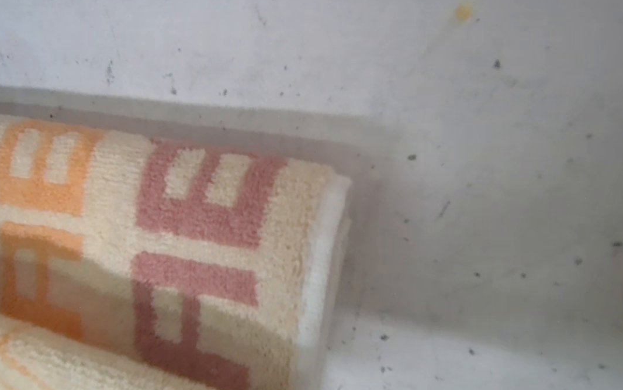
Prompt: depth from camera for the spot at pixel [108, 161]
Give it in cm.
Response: 11.6cm

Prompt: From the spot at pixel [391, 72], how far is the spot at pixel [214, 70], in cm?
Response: 5.6cm

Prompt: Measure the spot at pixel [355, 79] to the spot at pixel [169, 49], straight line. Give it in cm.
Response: 6.3cm

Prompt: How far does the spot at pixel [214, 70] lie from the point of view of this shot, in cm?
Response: 13.0cm

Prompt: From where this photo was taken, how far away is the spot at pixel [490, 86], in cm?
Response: 11.4cm

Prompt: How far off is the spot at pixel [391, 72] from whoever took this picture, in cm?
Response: 11.9cm

